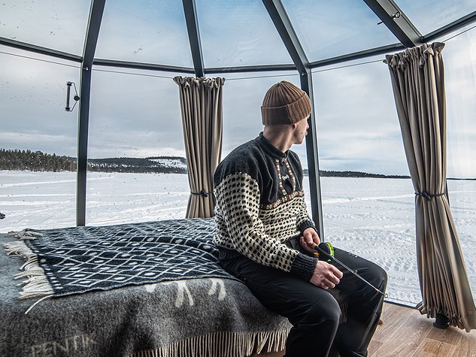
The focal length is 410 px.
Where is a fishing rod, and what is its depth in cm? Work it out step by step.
Position in the image: (328, 257)
Opposite edges: (315, 245), (386, 295)
Apparent span = sqrt((386 - 315)^2 + (295 - 245)^2) = 87 px
True span ≈ 33.4 cm
Distance from the camera = focal length * true span / apparent span = 410 * 33.4 / 87 = 157.4 cm
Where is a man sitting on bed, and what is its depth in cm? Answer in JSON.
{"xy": [295, 272], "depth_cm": 135.3}
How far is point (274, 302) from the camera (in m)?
1.340
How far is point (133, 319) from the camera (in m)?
1.166
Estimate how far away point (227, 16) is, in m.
2.613
